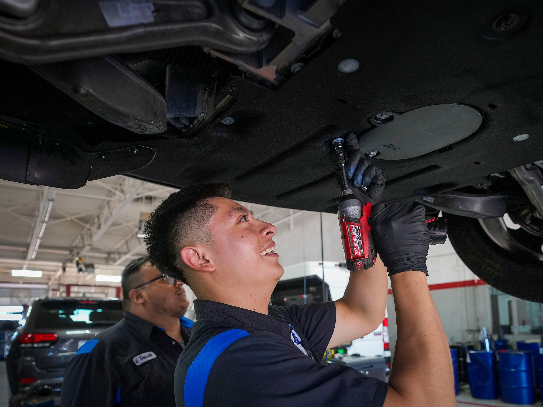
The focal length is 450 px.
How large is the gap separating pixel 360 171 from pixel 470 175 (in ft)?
1.83

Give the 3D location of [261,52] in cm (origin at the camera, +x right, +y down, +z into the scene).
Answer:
(-2, -35, 104)

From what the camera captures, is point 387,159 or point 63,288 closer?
point 387,159

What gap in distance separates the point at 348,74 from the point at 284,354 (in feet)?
2.24

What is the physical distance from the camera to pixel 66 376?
2.11 meters

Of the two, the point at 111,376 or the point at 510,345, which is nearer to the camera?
the point at 111,376

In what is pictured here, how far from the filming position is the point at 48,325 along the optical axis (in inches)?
175

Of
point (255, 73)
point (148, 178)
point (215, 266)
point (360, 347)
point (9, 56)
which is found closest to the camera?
point (9, 56)

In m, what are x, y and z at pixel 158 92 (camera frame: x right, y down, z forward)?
(-0.27, -0.27, 1.08)

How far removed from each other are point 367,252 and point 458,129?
463 millimetres

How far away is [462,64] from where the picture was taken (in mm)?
992

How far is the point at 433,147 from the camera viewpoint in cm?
147

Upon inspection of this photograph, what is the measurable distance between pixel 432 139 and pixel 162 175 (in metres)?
0.98

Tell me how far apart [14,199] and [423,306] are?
1373 centimetres

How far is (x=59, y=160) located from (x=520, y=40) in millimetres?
1292

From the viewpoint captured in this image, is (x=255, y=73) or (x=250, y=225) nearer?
(x=255, y=73)

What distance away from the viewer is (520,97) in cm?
113

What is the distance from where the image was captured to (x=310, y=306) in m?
1.65

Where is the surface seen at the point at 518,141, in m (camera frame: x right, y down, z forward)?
(0.77, -0.19, 1.38)

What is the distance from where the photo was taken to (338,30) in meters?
0.91

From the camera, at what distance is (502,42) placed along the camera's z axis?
2.98ft

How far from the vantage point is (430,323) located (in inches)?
43.7

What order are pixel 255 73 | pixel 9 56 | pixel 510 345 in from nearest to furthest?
pixel 9 56 → pixel 255 73 → pixel 510 345
